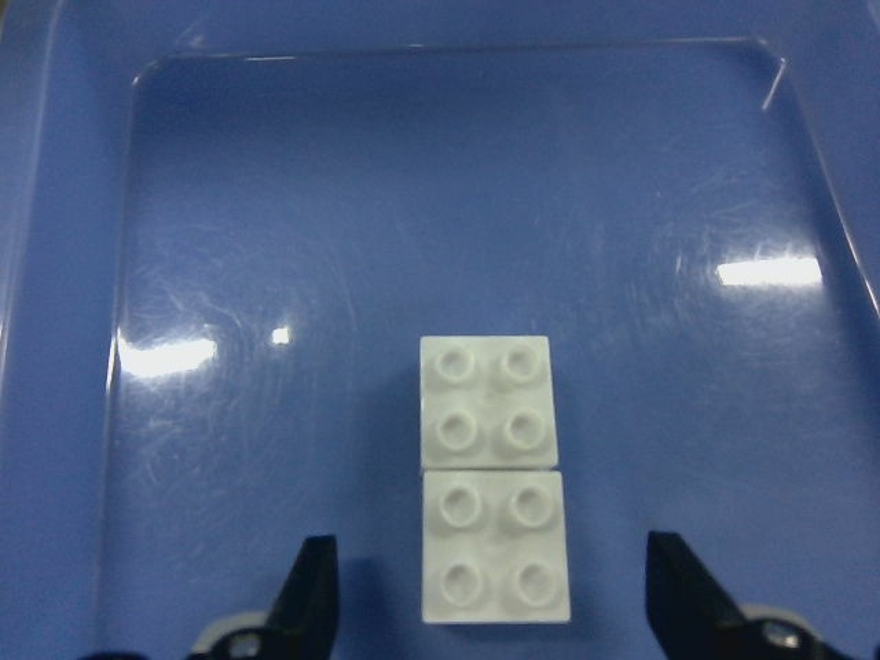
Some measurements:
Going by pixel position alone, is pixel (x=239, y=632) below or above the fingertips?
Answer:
below
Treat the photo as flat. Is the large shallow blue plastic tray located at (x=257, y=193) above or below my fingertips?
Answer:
above
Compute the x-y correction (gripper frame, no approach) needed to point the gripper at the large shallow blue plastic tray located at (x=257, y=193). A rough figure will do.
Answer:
left: 7 centimeters, up: 10 centimeters
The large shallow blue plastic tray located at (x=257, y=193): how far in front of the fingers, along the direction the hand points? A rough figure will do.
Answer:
around 4 centimeters
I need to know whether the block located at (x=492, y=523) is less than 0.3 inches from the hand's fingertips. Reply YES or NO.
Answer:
NO
